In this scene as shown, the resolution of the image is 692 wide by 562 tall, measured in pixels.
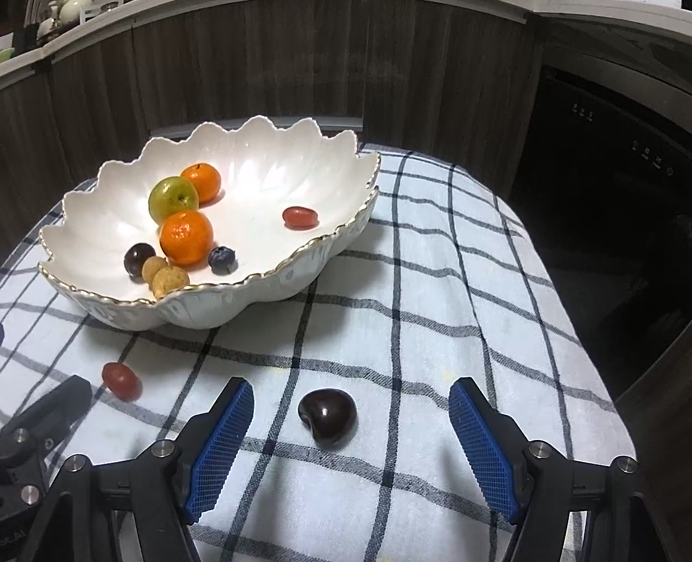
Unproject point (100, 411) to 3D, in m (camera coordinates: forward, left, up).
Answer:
(0.151, 0.150, -0.078)

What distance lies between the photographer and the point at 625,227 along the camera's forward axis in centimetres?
36.7

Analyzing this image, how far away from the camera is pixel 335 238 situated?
0.18m

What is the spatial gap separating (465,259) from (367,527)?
206 mm

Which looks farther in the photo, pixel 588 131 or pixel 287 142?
pixel 588 131

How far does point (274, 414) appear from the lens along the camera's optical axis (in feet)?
0.53

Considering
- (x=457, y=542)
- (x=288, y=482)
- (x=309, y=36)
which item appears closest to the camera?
(x=457, y=542)

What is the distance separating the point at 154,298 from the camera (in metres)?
0.21

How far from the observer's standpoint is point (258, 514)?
121 mm

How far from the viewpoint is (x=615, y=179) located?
37.9 cm

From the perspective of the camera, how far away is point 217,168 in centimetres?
33.3

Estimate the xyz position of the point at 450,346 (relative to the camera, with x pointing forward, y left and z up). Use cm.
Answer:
(19.2, -6.3, -3.9)

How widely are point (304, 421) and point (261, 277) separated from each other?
0.240ft

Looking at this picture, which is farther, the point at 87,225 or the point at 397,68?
the point at 397,68

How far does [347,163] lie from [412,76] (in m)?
0.53

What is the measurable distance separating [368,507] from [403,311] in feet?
0.41

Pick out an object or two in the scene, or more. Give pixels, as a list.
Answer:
- black built-in appliance [632, 200]

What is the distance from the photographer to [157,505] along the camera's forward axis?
4.9cm
